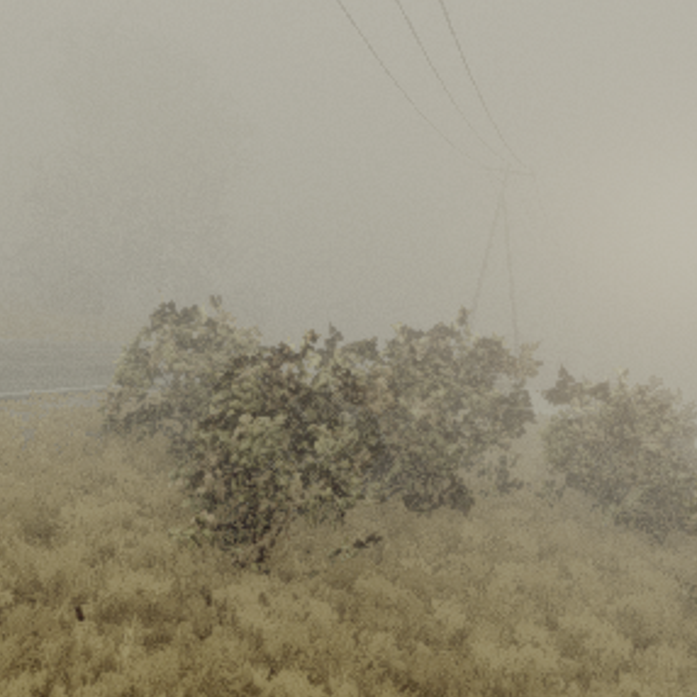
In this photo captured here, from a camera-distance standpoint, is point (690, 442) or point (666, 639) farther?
point (690, 442)

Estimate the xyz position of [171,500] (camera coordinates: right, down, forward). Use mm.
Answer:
(-2557, 2183, 11168)

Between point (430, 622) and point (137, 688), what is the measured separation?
3687 millimetres

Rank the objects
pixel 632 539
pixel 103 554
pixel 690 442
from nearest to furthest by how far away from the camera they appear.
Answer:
pixel 103 554, pixel 632 539, pixel 690 442

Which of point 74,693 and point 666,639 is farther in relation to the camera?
point 666,639

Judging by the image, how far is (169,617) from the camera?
26.1 ft

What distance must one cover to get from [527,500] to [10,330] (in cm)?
2392

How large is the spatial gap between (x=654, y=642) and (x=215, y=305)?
9262 millimetres

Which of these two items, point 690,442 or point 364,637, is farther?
point 690,442

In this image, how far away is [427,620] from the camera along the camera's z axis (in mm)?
8798

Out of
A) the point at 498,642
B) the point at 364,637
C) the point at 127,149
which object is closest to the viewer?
the point at 364,637

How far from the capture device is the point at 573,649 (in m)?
9.32

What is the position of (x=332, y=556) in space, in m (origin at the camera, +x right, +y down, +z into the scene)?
(-0.23, 2.80, 10.56)

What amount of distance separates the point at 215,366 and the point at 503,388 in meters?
20.2

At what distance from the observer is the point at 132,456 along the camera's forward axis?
13941mm

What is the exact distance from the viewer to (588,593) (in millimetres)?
10919

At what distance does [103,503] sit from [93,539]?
1.36m
